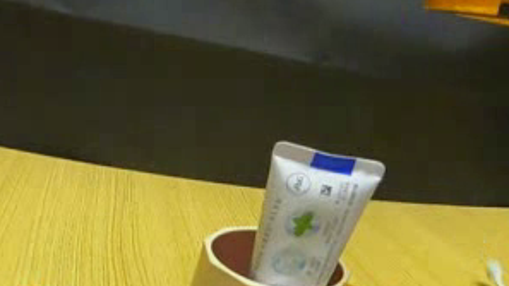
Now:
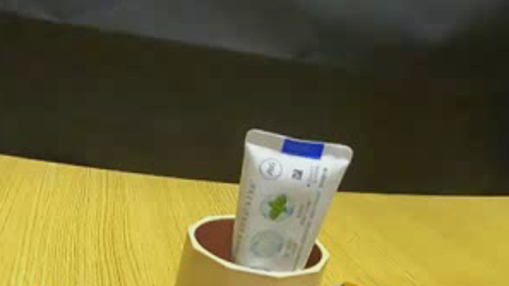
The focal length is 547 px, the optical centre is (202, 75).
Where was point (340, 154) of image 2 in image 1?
[371, 170]
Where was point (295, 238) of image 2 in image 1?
[319, 257]
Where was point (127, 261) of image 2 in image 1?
[134, 265]
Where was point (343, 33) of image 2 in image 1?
[363, 36]
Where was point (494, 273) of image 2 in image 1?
out of view
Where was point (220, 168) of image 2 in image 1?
[233, 171]
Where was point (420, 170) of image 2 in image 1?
[433, 179]
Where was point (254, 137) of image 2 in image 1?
[283, 150]
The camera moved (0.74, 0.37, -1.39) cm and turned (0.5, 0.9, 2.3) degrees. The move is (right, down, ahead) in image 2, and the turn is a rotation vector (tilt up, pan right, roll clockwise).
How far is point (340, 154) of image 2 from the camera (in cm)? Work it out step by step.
Match in image 1: (371, 170)
Lens distortion: too large to triangulate
Depth ≈ 23.4 cm
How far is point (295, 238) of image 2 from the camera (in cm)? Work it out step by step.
Match in image 1: (319, 257)
Lens distortion: too large to triangulate
Depth ≈ 24.2 cm
